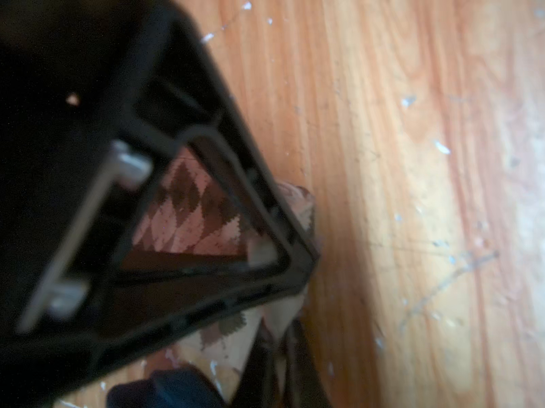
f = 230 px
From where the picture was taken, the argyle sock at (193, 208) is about 13 cm away.
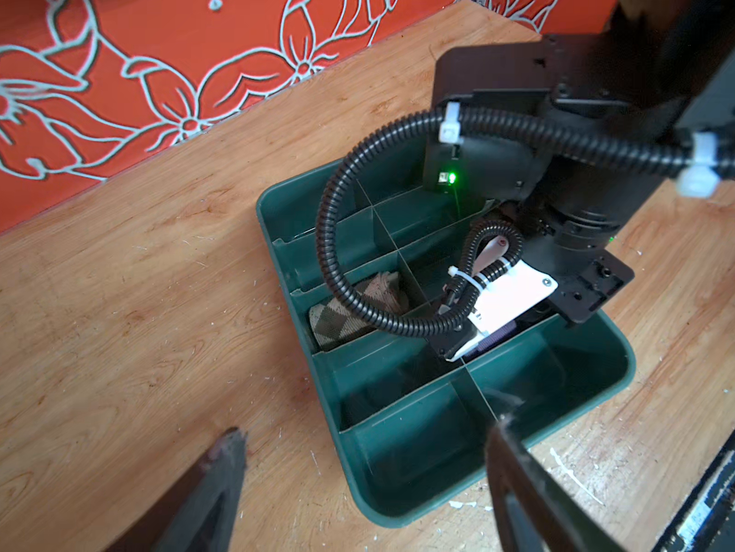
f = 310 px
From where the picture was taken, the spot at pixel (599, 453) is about 29 cm away.
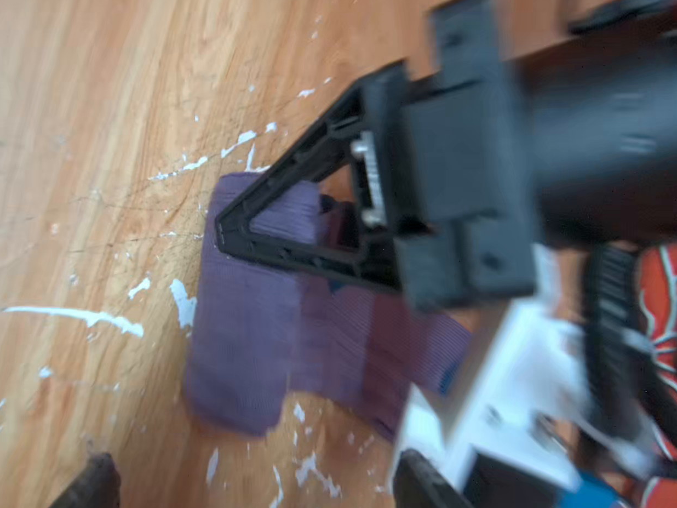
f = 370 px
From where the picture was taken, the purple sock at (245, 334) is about 14 cm away.
